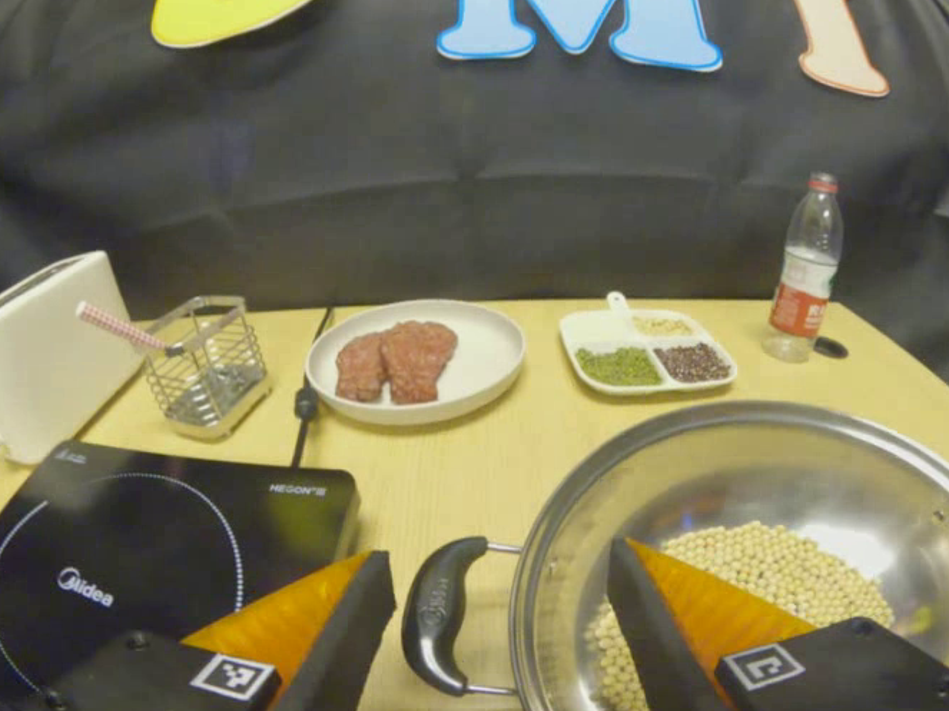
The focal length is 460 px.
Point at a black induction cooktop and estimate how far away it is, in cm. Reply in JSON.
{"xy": [138, 541], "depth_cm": 19.0}
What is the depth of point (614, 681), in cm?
16.0
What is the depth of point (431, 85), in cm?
44.7
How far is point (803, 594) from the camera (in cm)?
17.7
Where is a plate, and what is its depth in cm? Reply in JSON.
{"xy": [488, 355], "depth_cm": 46.0}
